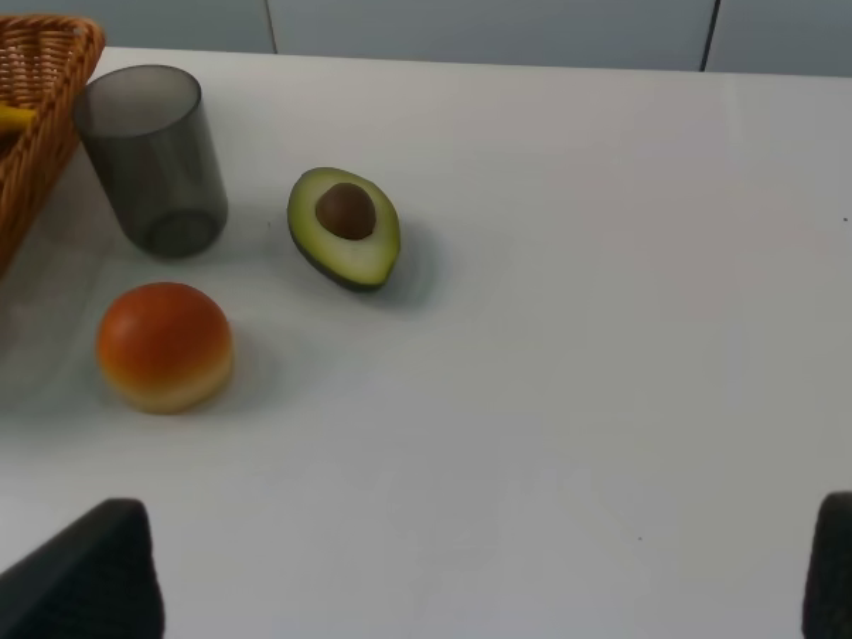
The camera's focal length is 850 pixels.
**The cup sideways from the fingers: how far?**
left 12.8 centimeters

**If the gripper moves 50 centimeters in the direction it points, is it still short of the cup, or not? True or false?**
false

